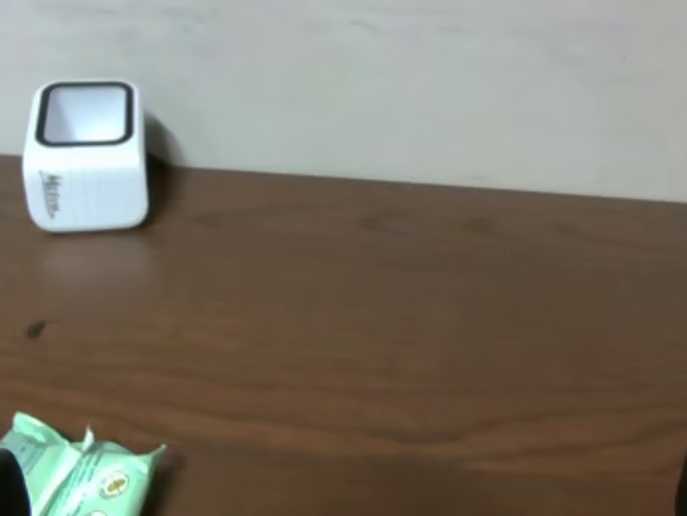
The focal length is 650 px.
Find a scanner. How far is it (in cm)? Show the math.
Location: (86, 156)
Endpoints: (22, 157), (146, 157)
Size in the image = 146 - 22 = 124 px
Real size ≈ 8.8 cm
Distance from the camera = focal length · real size / size in the image = 650 · 8.8 / 124 = 46.1 cm
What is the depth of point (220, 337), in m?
0.397
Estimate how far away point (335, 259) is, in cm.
48.4
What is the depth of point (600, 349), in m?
0.403
